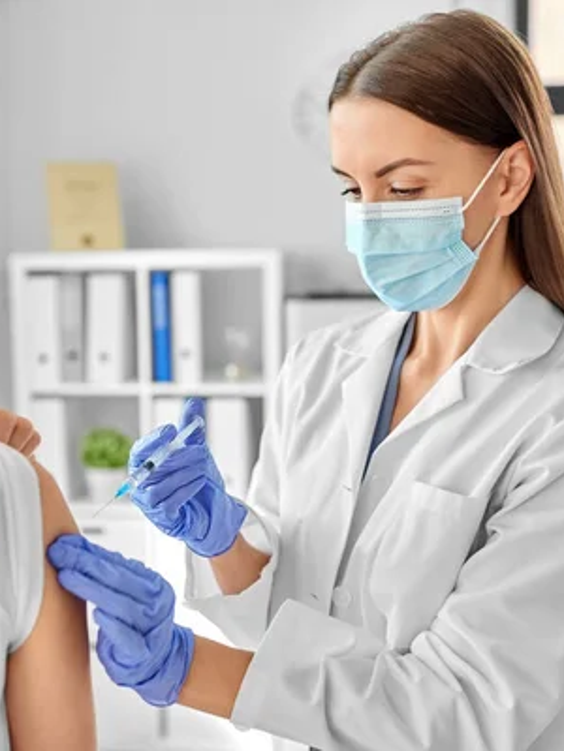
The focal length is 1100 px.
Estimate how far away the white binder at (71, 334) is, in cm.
312.5
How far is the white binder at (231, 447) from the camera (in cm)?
304.1
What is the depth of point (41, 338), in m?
3.109
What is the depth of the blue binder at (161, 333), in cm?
308.2
